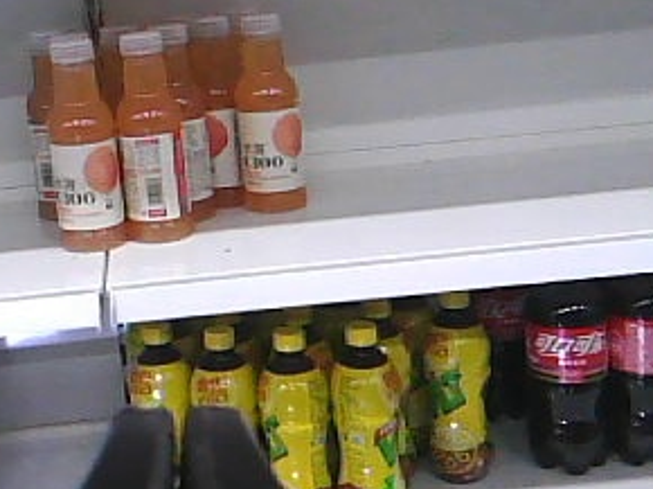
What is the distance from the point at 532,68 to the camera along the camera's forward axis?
4.233 ft

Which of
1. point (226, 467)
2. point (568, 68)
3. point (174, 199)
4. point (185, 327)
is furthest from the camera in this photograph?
point (568, 68)

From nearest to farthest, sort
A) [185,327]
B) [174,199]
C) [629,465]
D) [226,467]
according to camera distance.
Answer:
1. [226,467]
2. [174,199]
3. [185,327]
4. [629,465]

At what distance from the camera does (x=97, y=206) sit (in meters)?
1.015

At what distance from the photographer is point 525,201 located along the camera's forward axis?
110.7 cm

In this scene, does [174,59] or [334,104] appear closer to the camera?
[174,59]

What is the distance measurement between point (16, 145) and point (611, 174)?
63.4 centimetres

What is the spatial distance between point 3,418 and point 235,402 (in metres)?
0.393

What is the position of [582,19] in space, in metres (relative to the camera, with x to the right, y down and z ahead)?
(0.279, -0.250, 1.283)

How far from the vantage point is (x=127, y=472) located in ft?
0.325

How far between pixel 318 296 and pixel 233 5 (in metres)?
0.419

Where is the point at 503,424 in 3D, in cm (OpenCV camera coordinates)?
(19.1, 19.8, 127.5)

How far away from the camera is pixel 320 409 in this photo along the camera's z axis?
1067 mm

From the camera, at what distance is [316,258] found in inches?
38.51

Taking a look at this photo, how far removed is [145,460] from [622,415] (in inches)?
45.17

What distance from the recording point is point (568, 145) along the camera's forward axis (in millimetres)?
1312

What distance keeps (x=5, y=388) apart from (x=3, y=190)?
25.0cm

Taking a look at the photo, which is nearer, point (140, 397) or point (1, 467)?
point (140, 397)

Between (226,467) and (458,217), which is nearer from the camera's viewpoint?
(226,467)

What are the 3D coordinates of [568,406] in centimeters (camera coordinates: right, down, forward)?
(24.0, 16.3, 117.7)

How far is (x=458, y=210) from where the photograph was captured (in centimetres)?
108.6

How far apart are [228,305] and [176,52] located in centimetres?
26.8

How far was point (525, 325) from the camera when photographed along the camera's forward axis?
1178 mm
